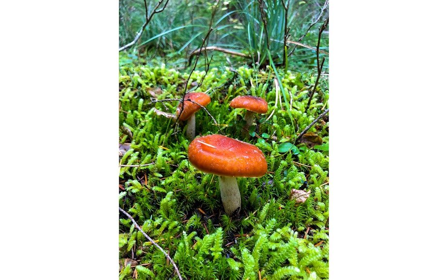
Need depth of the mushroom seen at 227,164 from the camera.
Estimated at 24.6 centimetres.

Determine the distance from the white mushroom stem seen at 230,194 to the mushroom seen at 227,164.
Roughly 6.3 centimetres in a straight line.

